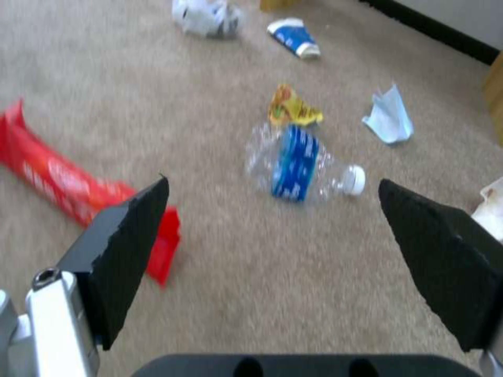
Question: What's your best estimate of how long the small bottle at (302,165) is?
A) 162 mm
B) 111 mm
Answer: A) 162 mm

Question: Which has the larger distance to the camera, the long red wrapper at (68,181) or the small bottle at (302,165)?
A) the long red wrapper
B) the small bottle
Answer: B) the small bottle

